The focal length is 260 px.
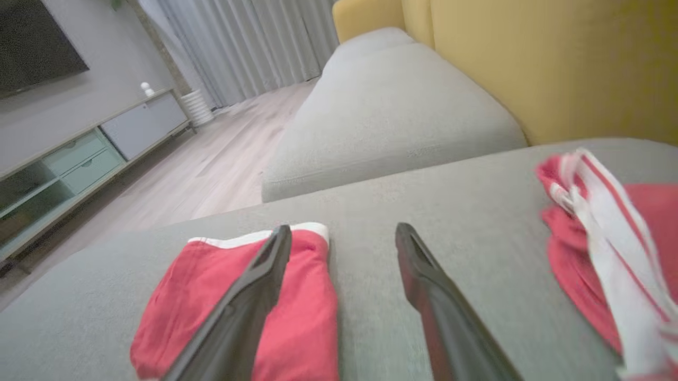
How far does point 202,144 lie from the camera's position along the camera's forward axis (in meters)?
2.336

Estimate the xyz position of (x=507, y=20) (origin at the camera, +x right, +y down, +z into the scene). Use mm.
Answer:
(339, -386, 512)

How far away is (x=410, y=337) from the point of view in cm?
18.8

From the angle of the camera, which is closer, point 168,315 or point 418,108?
point 168,315

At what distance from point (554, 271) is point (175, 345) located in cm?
28.5

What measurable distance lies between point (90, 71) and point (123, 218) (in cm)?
149.1

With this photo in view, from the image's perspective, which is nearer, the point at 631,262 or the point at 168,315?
the point at 631,262

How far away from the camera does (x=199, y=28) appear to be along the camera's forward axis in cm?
293.6

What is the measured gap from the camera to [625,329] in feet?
0.458

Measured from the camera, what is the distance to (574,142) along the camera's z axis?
1.121ft

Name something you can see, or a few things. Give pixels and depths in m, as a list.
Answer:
- crumpled red garment (598, 238): 0.170 m

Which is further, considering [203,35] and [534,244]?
[203,35]

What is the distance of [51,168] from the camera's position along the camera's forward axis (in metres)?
1.531

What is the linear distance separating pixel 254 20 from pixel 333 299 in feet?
11.798

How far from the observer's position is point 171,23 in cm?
289.8

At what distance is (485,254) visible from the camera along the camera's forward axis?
0.727ft

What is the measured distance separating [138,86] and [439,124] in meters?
3.057

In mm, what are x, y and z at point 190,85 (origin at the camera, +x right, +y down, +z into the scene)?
(-1740, -1478, 3022)
